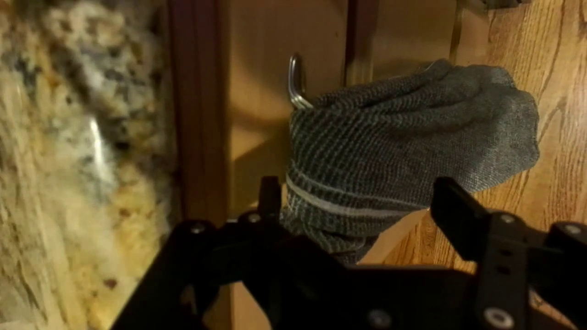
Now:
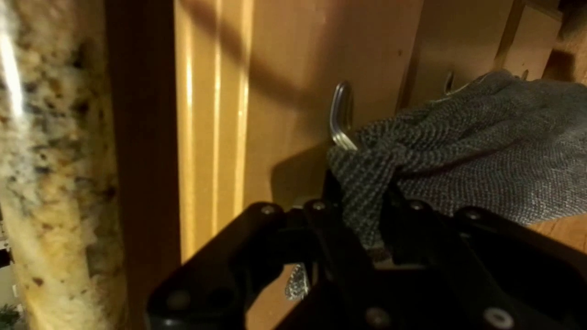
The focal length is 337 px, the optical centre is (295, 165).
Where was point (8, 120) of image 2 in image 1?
[88, 90]
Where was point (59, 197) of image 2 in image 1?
[137, 177]
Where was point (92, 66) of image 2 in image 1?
[163, 34]
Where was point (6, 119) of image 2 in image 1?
[86, 88]
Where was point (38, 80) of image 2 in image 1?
[121, 44]
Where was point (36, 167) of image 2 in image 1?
[116, 143]
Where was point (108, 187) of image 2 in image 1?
[176, 169]
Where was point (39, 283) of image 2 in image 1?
[112, 285]
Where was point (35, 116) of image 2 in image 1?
[117, 84]
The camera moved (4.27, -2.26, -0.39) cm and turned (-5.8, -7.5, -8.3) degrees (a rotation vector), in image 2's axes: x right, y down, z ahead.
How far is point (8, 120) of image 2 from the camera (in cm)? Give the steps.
In image 1: (88, 90)
Lens distortion: small
Corrected for the turn = (88, 90) rotated by (5.8, 7.5, 8.3) degrees = (154, 34)
Shift in x = 154 - 8 = 146 px
Pixels from centre = 154 - 295 = -141 px
Depth = (focal length * move right - pixels from centre * move ahead) / shift = (337 * 4.27 - (-141) * (-0.39)) / 146 = (1438.99 - 54.99) / 146 = 1384 / 146 = 9.5 cm
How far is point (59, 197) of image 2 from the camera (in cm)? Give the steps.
In image 1: (137, 177)
Lens distortion: small
Corrected for the turn = (137, 177) rotated by (5.8, 7.5, 8.3) degrees = (190, 124)
Shift in x = 190 - 59 = 131 px
Pixels from centre = 190 - 295 = -105 px
Depth = (focal length * move right - pixels from centre * move ahead) / shift = (337 * 4.27 - (-105) * (-0.39)) / 131 = (1438.99 - 40.95) / 131 = 1398.04 / 131 = 10.7 cm
